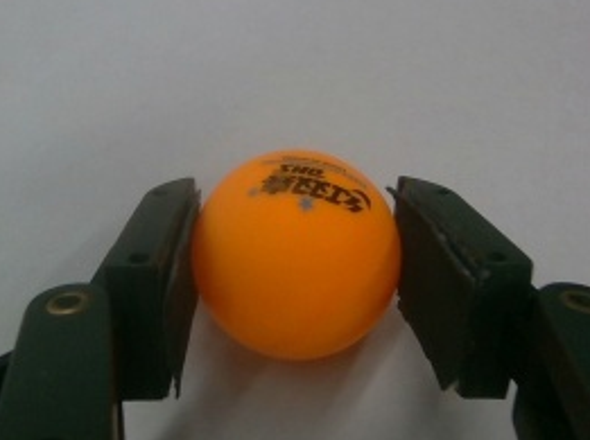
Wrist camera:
the orange ball camera range: 7.3 cm
the orange ball width (real): 3.5 cm
